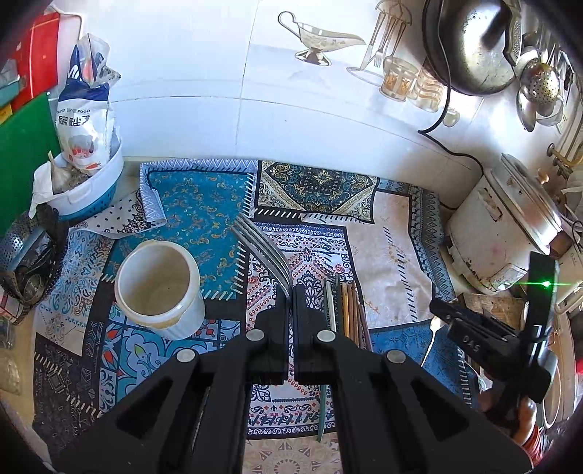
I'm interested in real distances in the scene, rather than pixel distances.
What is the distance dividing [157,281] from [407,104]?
1.515 feet

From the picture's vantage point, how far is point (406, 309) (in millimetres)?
324

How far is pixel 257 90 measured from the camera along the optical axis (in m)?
0.30

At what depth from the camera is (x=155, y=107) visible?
0.29 meters

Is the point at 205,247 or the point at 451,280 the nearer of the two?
the point at 205,247

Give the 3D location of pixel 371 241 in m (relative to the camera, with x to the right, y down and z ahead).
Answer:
(0.148, 0.012, 0.402)

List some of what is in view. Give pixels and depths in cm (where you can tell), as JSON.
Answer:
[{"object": "white ribbed cup", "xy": [157, 288], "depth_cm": 22.5}, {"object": "white-and-blue basket", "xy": [87, 182]}, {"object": "perforated metal holder", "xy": [29, 262]}]

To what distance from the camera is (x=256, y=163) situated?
380 millimetres

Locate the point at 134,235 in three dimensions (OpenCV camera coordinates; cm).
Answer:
(-25.8, 0.1, 30.0)

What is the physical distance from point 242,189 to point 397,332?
14.59 inches

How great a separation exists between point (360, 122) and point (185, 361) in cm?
39.7

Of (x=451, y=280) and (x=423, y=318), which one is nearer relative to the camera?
(x=423, y=318)

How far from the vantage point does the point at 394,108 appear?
314 mm

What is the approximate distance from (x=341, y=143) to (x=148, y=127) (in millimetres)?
360

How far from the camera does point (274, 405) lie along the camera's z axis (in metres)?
0.20

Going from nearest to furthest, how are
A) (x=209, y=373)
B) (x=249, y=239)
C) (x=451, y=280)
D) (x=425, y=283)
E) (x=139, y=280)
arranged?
1. (x=209, y=373)
2. (x=249, y=239)
3. (x=139, y=280)
4. (x=425, y=283)
5. (x=451, y=280)

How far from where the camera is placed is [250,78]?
0.28 m

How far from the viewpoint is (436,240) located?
42.9cm
